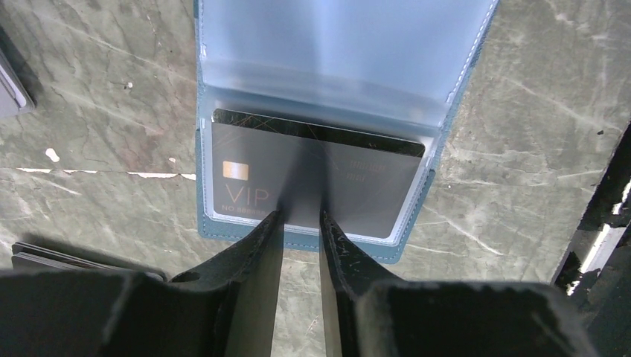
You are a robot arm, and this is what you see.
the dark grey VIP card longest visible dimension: 9 cm.
